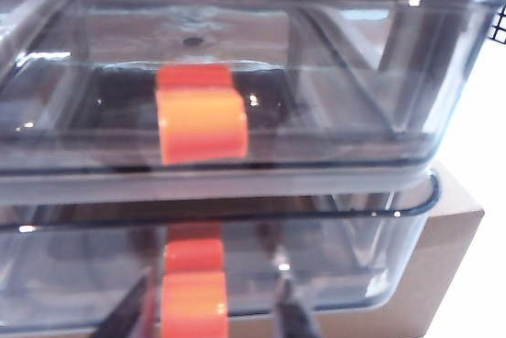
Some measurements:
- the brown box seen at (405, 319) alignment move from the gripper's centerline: right 8.5 centimetres / down 11.3 centimetres
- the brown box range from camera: 21.5 centimetres
